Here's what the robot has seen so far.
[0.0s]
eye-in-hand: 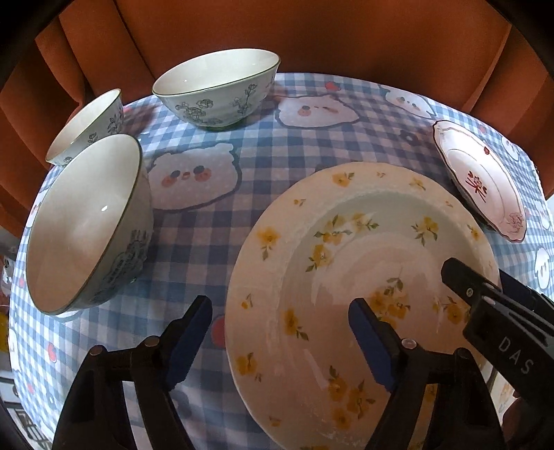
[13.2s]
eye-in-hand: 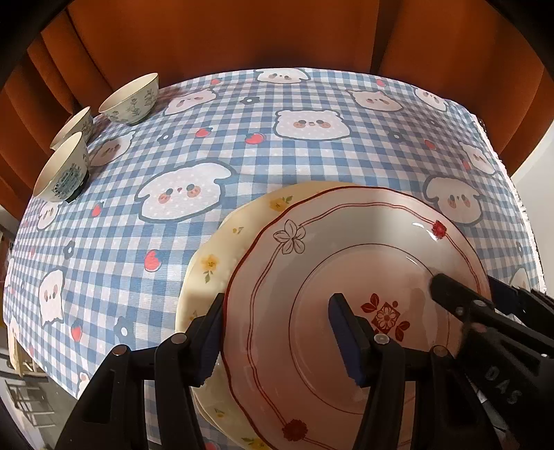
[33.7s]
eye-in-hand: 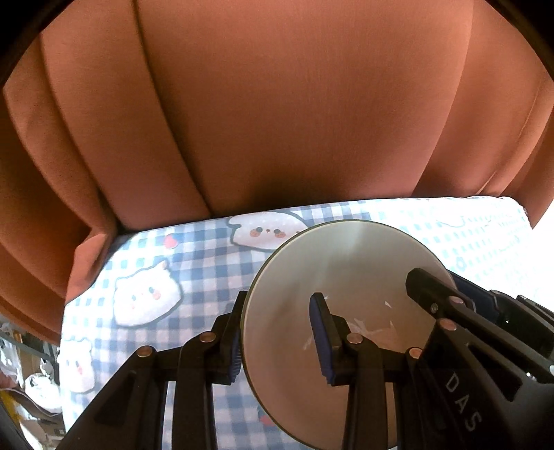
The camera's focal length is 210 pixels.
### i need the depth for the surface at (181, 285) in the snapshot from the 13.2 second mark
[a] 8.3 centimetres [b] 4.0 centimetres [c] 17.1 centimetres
[c] 17.1 centimetres

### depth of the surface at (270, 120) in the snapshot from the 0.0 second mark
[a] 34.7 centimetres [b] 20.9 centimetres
[b] 20.9 centimetres

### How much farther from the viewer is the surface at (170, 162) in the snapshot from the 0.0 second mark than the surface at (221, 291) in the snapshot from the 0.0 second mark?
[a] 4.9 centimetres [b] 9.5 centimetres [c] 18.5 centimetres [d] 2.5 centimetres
[a] 4.9 centimetres

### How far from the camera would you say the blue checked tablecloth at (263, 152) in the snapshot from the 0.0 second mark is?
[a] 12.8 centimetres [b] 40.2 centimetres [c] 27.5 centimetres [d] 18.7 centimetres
[d] 18.7 centimetres

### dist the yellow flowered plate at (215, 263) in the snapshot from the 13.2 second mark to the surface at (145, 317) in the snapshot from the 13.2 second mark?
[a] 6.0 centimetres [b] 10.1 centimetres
[b] 10.1 centimetres

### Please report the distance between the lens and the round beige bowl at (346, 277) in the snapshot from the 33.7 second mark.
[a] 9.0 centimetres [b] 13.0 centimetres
[b] 13.0 centimetres

